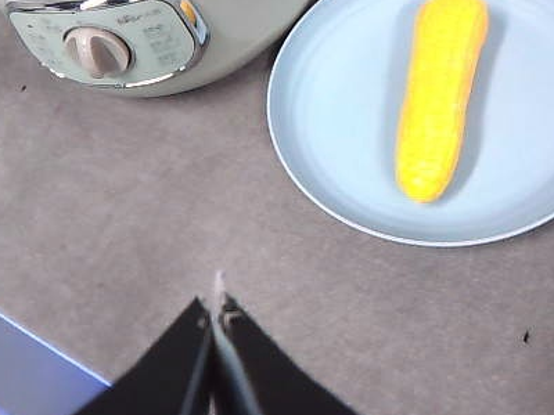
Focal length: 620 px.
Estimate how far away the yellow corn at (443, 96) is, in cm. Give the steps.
Actual size ≈ 3.2 cm
Edge pixels: (407, 90), (467, 100)
Size in the image = sqrt((467 - 407)^2 + (100 - 90)^2) = 61 px
Distance = focal length * actual size / size in the image = 620 * 3.2 / 61 = 32.5 cm
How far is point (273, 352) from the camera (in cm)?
10.3
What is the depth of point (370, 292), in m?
0.349
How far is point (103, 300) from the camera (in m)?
0.398
